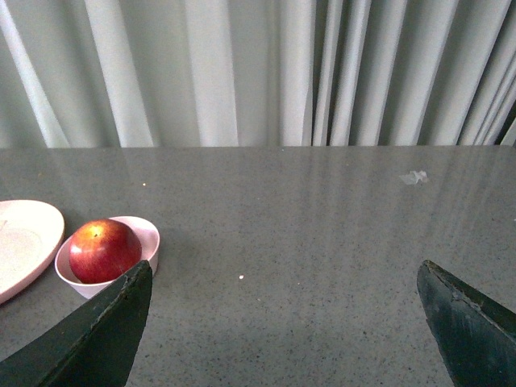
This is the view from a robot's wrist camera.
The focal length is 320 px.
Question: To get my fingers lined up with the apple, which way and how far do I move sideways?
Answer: 177 mm left

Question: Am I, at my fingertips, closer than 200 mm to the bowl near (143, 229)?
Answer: No

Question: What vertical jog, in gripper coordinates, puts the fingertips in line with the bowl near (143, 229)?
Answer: 182 mm down

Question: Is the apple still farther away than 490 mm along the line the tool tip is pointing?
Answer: No

